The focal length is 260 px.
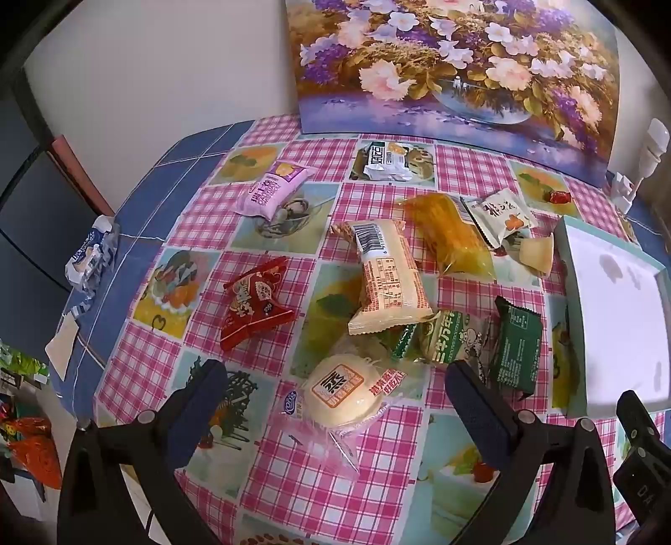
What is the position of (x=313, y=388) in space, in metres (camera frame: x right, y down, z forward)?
(-0.014, 0.068, 0.163)

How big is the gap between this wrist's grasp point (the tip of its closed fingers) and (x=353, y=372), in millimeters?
43

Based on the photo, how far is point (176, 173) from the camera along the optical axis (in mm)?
448

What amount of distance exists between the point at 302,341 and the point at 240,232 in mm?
170

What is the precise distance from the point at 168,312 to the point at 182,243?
0.368 ft

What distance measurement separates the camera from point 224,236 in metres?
0.311

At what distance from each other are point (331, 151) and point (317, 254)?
8.03 inches

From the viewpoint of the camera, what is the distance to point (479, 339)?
18.0cm

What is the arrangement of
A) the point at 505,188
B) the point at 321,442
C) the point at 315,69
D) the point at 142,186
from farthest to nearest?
the point at 142,186
the point at 315,69
the point at 505,188
the point at 321,442

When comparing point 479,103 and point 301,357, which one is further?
point 479,103

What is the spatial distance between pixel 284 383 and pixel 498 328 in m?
0.200

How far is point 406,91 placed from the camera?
0.307 metres

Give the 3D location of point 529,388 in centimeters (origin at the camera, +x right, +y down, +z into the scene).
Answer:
(15.3, 7.9, 14.7)

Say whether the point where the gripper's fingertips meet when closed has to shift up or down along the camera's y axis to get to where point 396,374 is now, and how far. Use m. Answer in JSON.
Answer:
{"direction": "down", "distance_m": 0.026}

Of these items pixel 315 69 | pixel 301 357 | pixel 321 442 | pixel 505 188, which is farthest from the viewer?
pixel 315 69

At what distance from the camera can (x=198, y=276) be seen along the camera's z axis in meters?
0.285

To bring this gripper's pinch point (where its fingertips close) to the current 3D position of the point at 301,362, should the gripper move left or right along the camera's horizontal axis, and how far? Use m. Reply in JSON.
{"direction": "left", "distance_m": 0.028}

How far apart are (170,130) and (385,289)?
2.663ft

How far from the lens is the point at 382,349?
0.684ft

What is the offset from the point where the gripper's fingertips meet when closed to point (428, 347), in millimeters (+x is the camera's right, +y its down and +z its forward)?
(72, 12, 54)

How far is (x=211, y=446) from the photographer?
0.600 feet

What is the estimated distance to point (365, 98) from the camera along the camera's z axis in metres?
0.336

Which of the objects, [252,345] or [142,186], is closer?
[252,345]

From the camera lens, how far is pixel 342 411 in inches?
5.92

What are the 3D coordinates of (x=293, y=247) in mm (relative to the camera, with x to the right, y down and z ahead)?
(-46, -44, 281)

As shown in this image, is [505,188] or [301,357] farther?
[505,188]

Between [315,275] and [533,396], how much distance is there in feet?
0.797
